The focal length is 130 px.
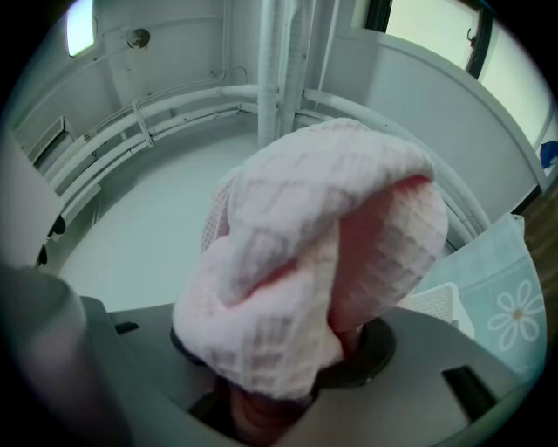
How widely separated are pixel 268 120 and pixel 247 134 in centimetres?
63.0

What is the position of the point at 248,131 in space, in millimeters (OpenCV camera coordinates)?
(-383, -1080, 1348)

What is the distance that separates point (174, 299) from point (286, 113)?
130.2 cm

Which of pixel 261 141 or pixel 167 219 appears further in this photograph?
pixel 261 141

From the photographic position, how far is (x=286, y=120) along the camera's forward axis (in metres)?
0.874

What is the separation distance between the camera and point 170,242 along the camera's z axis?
533 millimetres

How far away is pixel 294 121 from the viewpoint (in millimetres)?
946

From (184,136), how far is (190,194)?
110.2 cm

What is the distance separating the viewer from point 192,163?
0.891 m

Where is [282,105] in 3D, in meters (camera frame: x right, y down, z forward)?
(0.011, -0.857, 0.770)

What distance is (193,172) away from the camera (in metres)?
0.836

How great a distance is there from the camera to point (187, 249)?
0.534 meters

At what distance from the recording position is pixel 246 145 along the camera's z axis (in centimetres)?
113.6

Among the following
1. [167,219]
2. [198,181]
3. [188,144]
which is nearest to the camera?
[167,219]

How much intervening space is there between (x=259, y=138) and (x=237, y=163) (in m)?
0.259

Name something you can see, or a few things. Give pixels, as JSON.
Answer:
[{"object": "pale blue flowered cloth", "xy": [505, 306]}, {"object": "pink garment", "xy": [314, 261]}]

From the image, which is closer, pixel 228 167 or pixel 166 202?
pixel 166 202

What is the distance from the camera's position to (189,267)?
1.612 feet
